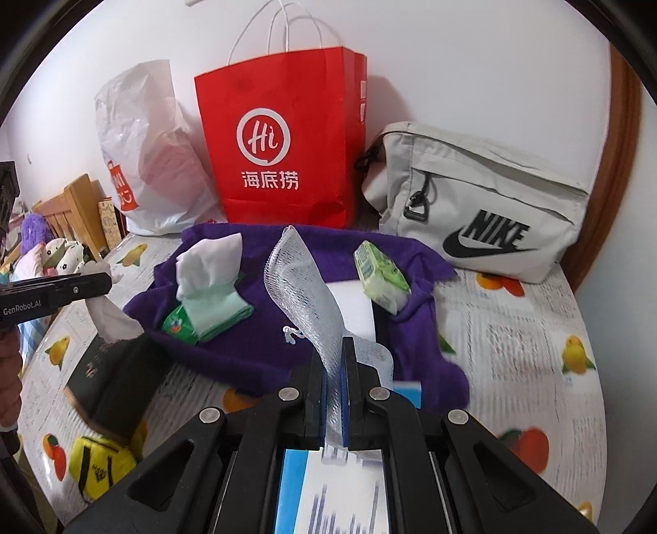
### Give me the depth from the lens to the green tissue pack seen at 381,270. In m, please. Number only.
0.24

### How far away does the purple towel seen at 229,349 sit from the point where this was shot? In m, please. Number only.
0.24

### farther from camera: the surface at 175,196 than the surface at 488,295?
yes

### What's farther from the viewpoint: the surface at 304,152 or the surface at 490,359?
surface at 304,152

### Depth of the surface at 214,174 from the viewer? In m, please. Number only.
0.36

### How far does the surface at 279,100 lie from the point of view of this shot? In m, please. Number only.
0.25

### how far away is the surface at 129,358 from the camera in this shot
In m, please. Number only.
0.17

